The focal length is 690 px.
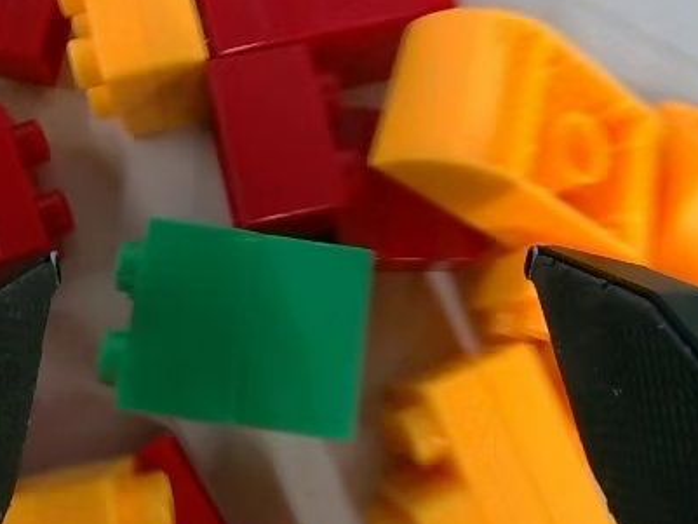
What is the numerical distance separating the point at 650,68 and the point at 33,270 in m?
0.14

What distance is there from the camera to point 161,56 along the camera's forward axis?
110mm

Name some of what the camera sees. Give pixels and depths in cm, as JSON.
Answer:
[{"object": "green block", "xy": [234, 328], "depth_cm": 10.2}]

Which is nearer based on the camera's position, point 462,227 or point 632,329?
point 632,329

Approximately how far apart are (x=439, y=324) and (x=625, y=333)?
5.1 centimetres

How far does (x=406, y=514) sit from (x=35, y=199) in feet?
0.26

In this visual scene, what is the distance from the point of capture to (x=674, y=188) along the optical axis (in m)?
0.13

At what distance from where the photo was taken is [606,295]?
0.289 ft

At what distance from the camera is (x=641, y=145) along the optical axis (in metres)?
0.12

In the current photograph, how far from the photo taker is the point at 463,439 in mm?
109

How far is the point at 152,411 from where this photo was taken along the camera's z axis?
0.324 ft

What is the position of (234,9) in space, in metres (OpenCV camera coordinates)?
(-0.020, -0.043, 0.114)

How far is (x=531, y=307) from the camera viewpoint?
0.12m

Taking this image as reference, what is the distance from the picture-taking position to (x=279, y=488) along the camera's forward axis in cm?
12.5

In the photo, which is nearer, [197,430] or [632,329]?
[632,329]

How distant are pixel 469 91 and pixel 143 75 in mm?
53

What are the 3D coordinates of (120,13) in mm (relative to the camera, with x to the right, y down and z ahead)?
(-38, -42, 110)
